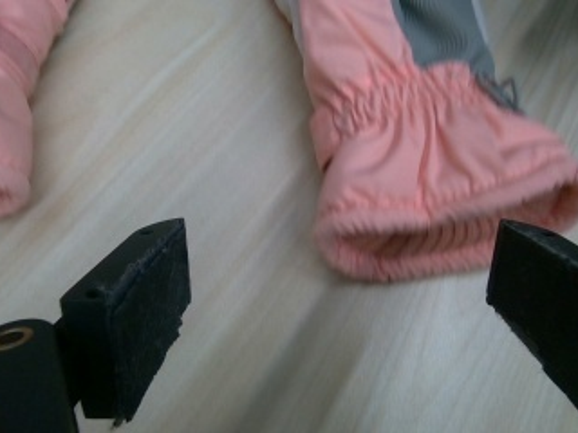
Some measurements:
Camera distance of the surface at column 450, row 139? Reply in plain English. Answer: Somewhere near 12.5 centimetres.
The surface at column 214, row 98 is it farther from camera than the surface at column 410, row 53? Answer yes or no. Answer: Yes.
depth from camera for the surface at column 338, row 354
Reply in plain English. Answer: Somewhere near 13.7 centimetres.
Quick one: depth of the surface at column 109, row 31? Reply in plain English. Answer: 18.2 centimetres or so.
